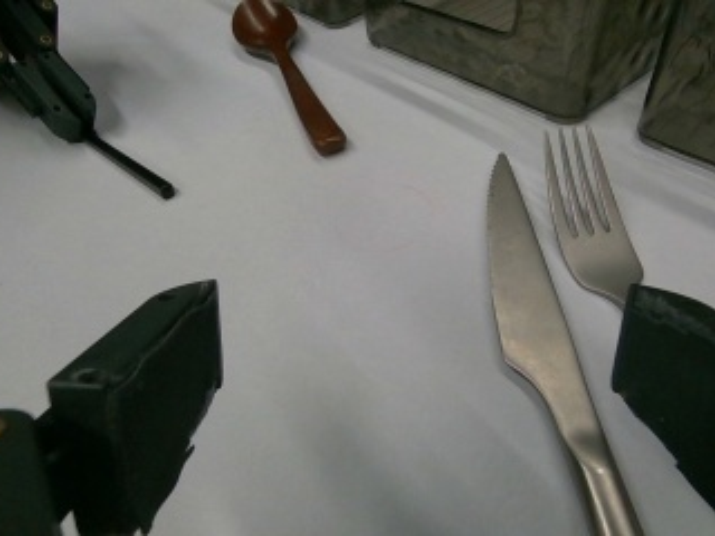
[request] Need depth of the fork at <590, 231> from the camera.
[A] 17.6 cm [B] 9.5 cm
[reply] [A] 17.6 cm
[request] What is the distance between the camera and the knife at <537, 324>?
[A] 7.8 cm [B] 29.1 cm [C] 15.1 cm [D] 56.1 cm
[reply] [C] 15.1 cm
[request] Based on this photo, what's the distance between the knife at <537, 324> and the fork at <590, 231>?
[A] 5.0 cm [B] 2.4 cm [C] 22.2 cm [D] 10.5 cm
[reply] [A] 5.0 cm
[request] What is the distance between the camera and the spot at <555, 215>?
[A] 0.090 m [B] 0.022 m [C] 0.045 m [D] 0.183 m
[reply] [D] 0.183 m
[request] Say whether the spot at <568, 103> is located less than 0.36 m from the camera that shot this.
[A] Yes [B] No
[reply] [A] Yes
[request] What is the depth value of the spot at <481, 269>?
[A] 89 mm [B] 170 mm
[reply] [B] 170 mm
